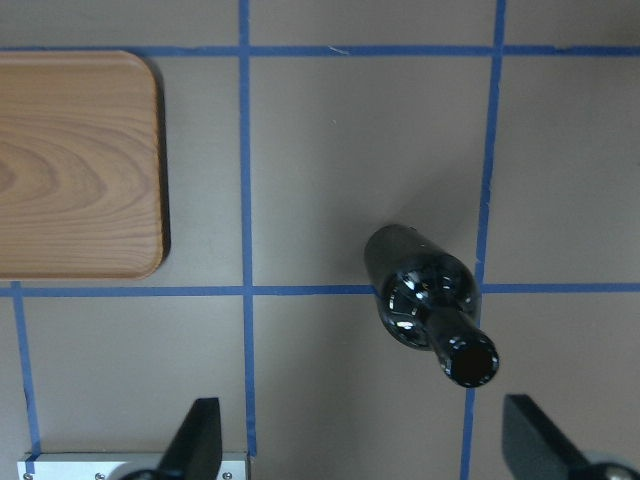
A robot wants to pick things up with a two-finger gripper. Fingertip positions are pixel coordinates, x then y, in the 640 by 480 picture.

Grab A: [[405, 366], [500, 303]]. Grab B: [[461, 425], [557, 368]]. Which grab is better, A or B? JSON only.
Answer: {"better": "A", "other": "misses"}

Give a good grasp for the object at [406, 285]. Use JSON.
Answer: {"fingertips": [[413, 358], [488, 306]]}

